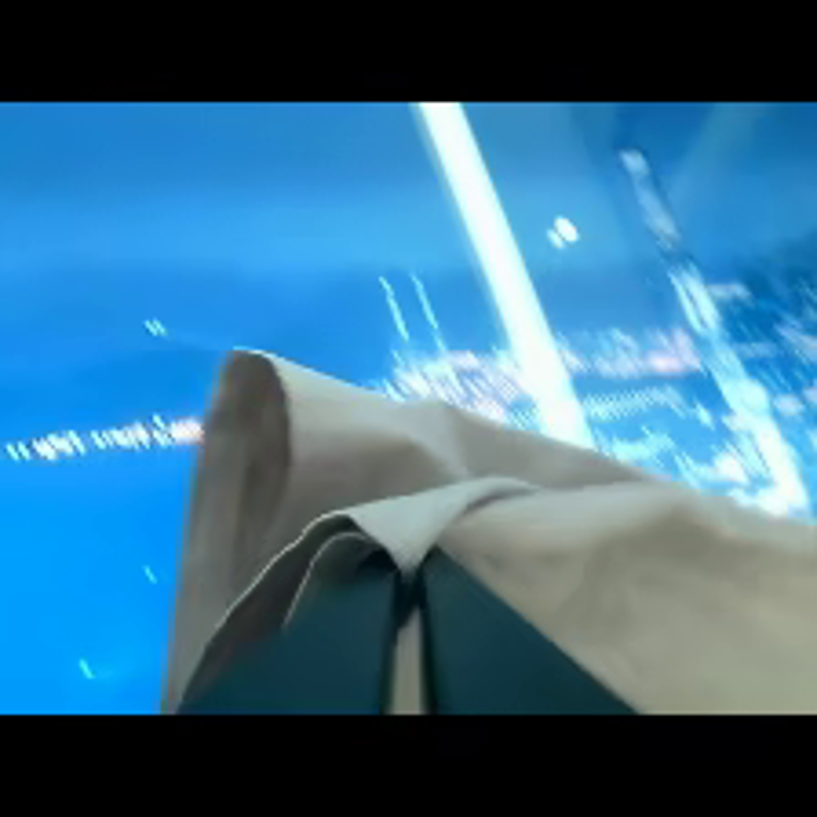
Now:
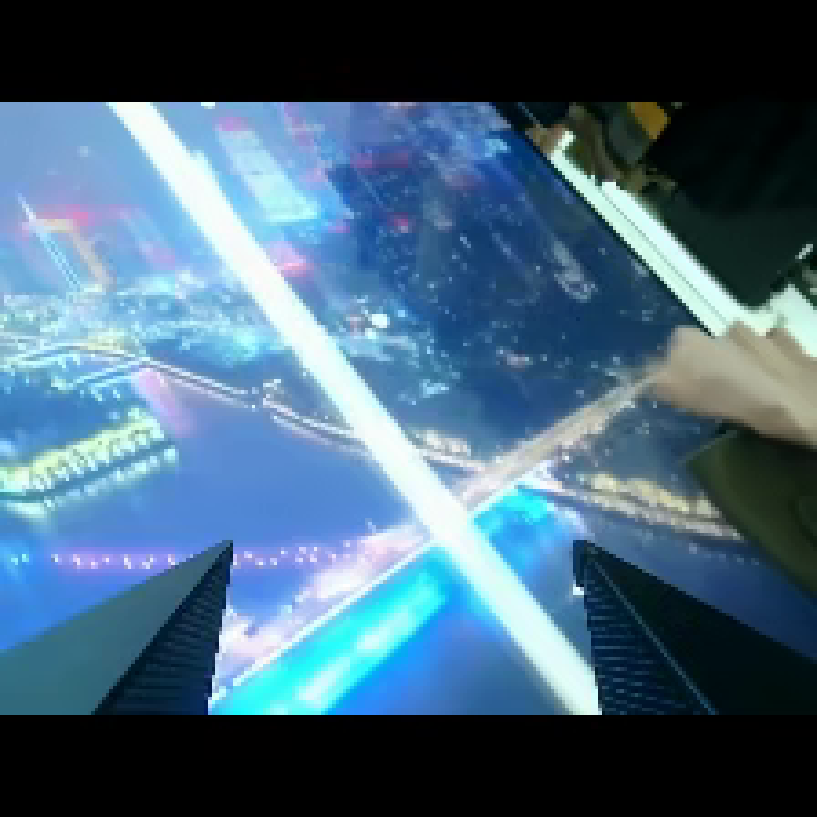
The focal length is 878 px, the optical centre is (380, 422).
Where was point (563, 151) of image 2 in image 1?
out of view
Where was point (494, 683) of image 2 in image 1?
out of view
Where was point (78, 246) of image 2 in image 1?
out of view
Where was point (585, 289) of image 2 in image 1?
out of view
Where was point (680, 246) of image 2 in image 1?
out of view
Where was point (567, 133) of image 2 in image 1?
out of view
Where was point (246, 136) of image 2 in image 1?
out of view
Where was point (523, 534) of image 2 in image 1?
out of view
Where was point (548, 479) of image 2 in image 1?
out of view
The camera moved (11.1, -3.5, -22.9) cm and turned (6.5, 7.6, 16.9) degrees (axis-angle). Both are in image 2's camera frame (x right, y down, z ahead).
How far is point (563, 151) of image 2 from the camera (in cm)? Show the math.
In image 1: out of view, so can't triangulate
Depth by eye ≈ 118.9 cm
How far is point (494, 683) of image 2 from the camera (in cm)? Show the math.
In image 1: out of view, so can't triangulate
Depth by eye ≈ 63.7 cm
